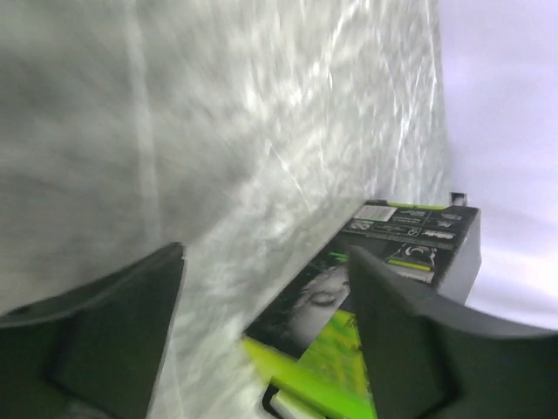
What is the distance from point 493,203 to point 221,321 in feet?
1.75

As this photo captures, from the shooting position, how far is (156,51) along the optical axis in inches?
6.23

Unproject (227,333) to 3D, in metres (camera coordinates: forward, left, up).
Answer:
(0.210, 0.031, -0.075)

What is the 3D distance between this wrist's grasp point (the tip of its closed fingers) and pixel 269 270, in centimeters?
8.7

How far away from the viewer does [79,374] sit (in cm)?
7.3

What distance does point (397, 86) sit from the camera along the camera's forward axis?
348 mm

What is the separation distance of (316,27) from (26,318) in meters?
0.24

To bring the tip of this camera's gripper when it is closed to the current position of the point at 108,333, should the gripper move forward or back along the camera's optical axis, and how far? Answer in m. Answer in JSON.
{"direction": "back", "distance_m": 0.064}

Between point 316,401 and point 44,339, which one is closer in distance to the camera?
point 44,339

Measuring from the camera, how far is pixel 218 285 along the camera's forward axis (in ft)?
0.66

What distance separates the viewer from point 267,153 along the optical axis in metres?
0.22

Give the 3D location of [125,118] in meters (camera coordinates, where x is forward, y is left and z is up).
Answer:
(0.151, 0.068, 0.042)

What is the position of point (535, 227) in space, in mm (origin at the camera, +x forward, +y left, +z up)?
(540, -413, -25)

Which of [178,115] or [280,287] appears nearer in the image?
[178,115]

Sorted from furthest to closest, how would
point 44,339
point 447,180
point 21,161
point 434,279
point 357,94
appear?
point 447,180 → point 357,94 → point 434,279 → point 21,161 → point 44,339

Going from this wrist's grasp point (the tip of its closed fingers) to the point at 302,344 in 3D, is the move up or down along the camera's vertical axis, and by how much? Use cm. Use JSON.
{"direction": "down", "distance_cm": 6.0}

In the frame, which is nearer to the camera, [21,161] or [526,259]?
[21,161]

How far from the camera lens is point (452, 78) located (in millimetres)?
481

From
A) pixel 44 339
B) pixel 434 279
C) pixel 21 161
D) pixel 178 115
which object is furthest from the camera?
pixel 434 279

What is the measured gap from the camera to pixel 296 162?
0.792ft

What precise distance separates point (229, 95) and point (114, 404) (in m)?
0.16

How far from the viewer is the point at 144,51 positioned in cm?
15.4

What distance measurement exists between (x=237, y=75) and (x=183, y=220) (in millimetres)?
88

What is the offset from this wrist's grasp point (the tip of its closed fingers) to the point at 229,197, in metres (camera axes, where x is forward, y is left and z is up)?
(0.051, 0.022, 0.026)

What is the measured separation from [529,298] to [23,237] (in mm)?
760

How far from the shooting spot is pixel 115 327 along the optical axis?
89 millimetres
